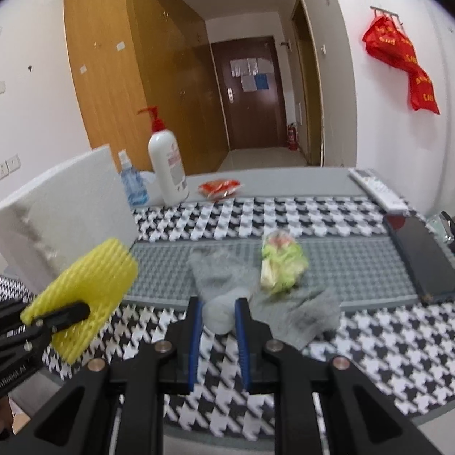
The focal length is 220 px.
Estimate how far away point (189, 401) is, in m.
0.143
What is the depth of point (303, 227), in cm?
29.8
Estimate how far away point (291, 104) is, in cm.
295.2
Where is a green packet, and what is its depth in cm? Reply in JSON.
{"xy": [284, 262], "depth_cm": 20.5}
